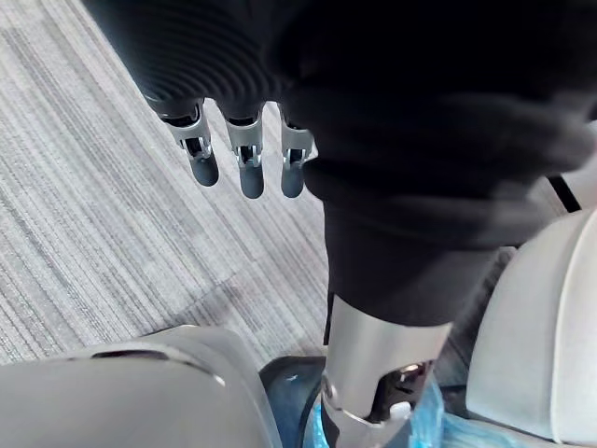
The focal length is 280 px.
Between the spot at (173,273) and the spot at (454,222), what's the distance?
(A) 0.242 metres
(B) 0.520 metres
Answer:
B
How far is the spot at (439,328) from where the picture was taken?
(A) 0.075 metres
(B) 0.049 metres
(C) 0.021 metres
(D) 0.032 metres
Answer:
A
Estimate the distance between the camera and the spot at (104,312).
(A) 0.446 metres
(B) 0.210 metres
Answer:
A
